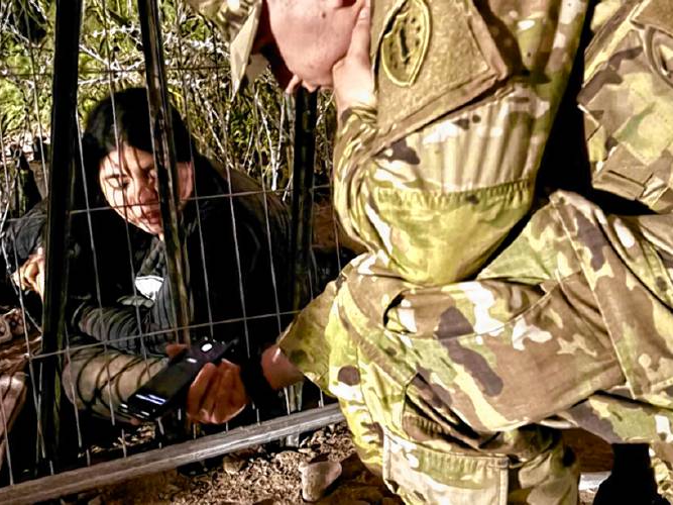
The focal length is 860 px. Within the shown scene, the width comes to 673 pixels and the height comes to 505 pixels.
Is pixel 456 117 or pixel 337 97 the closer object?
pixel 456 117

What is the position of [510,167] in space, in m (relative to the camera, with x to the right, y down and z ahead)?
(0.20, -0.10, 0.98)

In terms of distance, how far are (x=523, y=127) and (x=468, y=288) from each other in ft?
0.76

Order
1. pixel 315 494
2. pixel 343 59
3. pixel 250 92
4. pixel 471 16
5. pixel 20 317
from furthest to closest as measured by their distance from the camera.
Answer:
1. pixel 20 317
2. pixel 250 92
3. pixel 315 494
4. pixel 343 59
5. pixel 471 16

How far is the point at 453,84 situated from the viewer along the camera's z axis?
0.95 metres

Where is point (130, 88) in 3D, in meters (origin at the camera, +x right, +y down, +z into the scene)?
(-0.51, -0.41, 2.17)

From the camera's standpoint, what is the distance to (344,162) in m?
1.14

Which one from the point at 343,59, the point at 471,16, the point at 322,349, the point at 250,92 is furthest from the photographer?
the point at 250,92

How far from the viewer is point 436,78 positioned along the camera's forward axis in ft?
3.12

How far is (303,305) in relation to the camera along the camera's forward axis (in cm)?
204

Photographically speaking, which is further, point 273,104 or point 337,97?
point 273,104

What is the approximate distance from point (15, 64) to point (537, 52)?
105 inches

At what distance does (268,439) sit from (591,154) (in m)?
1.17

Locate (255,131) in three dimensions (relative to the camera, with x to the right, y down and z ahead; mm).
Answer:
(-216, -324, 2318)

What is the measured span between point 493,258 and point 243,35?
0.44 meters

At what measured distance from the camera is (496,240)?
3.50 ft

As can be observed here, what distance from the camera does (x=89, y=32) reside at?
2.34 m

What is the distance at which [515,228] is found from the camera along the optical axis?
1085 mm

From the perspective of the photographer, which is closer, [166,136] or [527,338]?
[527,338]

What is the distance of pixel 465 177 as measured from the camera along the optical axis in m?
0.98

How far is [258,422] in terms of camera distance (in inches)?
78.5

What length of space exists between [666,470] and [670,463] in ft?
0.15

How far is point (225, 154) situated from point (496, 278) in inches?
39.6
